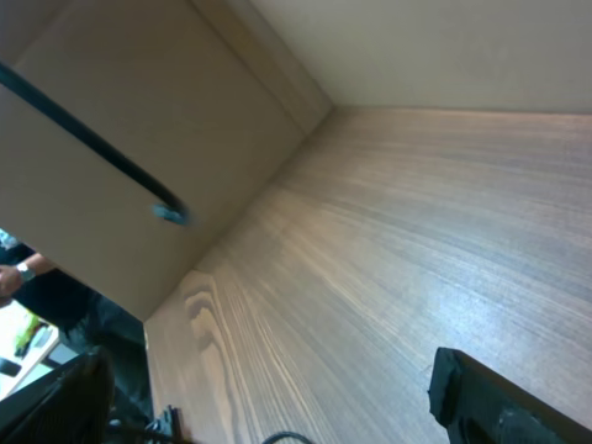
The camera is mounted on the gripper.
For this image, determine the depth of pixel <189, 20>. Tell me briefly.
The z-distance from the camera to pixel <189, 20> is 93.2cm.
Find the distance between pixel <548, 234> and pixel <247, 258>. Tell me briefly.
The 3D distance between pixel <548, 234> and pixel <247, 258> comes to 59.4cm.
At what distance from the camera does pixel <247, 258> appear? Tell me briefly.
Pixel <247, 258> is at a depth of 89.6cm.
distance from camera to pixel <442, 345>? Tell me briefly.
Pixel <442, 345> lies at roughly 45.3cm from the camera.
